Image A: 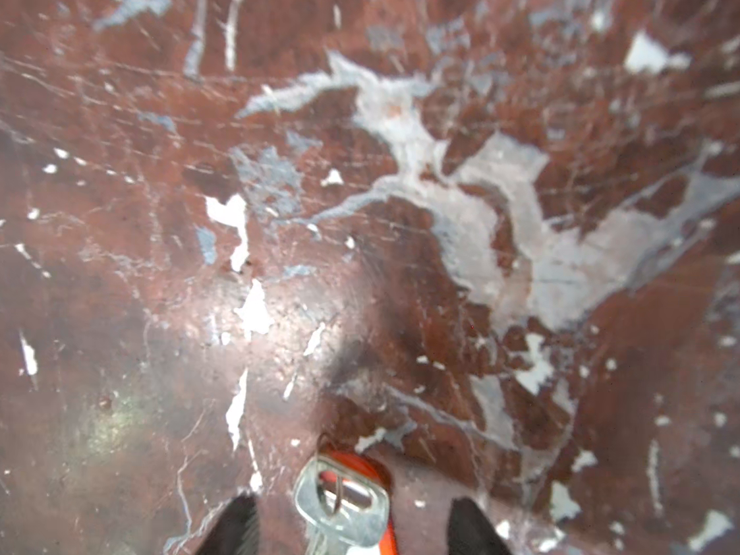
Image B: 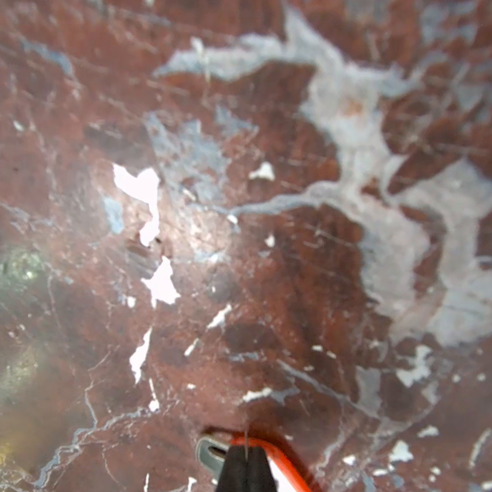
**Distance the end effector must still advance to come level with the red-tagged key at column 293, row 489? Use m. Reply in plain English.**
0.005 m more.

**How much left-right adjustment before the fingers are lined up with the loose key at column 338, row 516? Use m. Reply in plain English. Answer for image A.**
Roughly 0.001 m left.

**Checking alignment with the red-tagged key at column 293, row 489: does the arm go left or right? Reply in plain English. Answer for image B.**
The answer is right.

